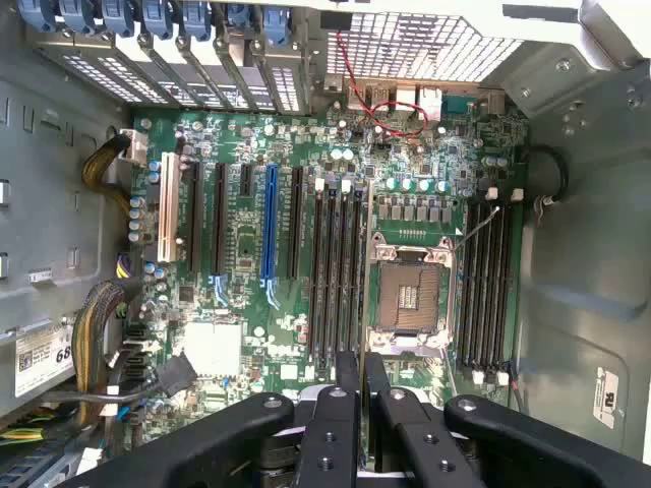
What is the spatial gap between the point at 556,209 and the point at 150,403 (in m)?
0.347

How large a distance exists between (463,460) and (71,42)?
262 millimetres

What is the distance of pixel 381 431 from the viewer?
0.335 ft

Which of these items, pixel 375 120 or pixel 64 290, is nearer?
pixel 64 290

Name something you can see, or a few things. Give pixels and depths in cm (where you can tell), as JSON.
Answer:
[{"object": "ram", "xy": [364, 264]}, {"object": "CPU socket", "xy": [408, 295], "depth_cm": 32.7}]

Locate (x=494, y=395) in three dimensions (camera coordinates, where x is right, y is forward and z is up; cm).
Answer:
(14.0, 32.7, -12.1)

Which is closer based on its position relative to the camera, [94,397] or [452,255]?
[94,397]

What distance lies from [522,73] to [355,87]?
0.358 ft

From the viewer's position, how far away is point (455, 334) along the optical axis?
0.331 meters

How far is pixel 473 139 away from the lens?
323 mm

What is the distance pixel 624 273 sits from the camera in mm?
222

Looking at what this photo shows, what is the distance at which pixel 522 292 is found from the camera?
1.073ft

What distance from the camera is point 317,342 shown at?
1.067ft

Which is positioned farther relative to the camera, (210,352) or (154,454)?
(210,352)

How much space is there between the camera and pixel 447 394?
1.080 ft

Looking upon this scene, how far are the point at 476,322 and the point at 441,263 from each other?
5.7 centimetres

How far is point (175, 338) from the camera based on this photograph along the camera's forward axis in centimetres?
32.6

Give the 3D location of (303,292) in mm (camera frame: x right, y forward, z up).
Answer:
(-17, 326, -35)
